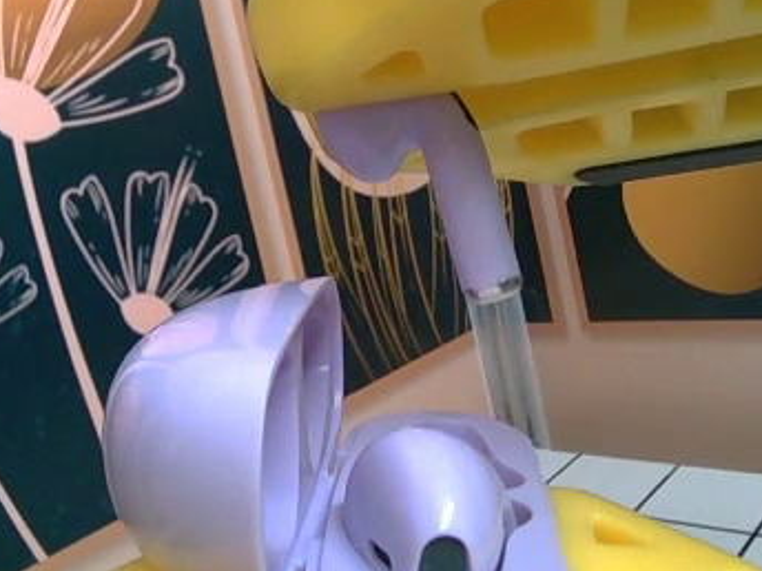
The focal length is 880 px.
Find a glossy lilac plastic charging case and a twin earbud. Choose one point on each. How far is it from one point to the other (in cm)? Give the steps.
Glossy lilac plastic charging case: pixel (227, 461), depth: about 6.1 cm
Twin earbud: pixel (428, 512), depth: about 6.4 cm
Offset in the image plane: about 1.5 cm
Depth offset = 6.4 - 6.1 = 0.3 cm
Total distance = sqrt(offset in the image plane^2 + depth offset^2) = sqrt(1.5^2 + 0.3^2) = 1.5 cm
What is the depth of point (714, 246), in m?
0.788
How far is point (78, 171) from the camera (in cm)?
62.3
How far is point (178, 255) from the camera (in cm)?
67.8
